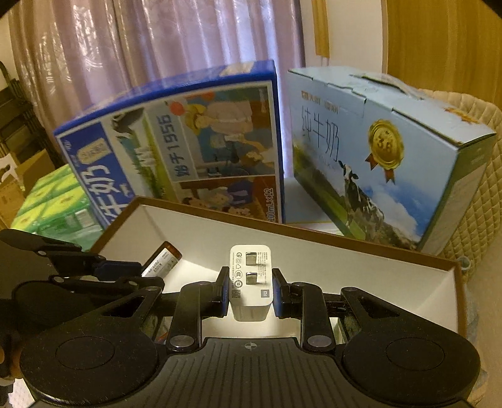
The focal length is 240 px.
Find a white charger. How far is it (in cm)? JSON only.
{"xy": [251, 293], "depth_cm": 12.1}
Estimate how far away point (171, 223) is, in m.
0.262
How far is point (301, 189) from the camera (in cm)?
41.0
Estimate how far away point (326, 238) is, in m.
0.183
